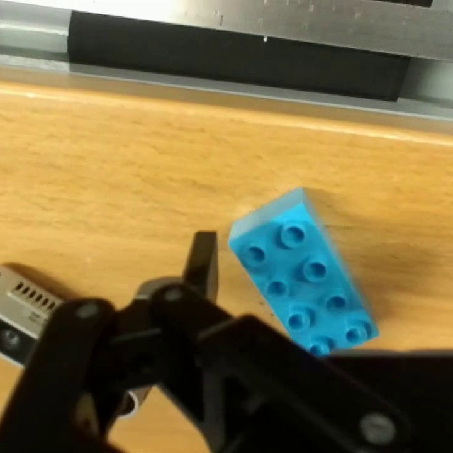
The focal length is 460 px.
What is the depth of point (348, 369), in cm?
9.2
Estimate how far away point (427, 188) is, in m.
0.23
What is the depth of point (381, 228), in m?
0.24
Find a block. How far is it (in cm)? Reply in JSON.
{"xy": [282, 247], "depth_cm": 22.6}
